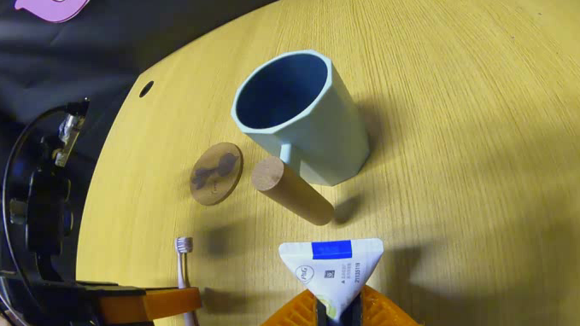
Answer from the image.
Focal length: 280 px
- The spot at (323, 217) or the spot at (297, 255), farther from camera?
- the spot at (323, 217)
- Depth check: is the spot at (260, 124) in front of the spot at (457, 253) from the camera's point of view?
- no
- From this vantage point, how far off is the spot at (369, 213) (cm)?
- 20.3cm
- Say the depth of the spot at (303, 174). [cm]
- 21.9cm
- How far away from the viewer does the spot at (320, 274) sit (cm)?
- 11.8cm
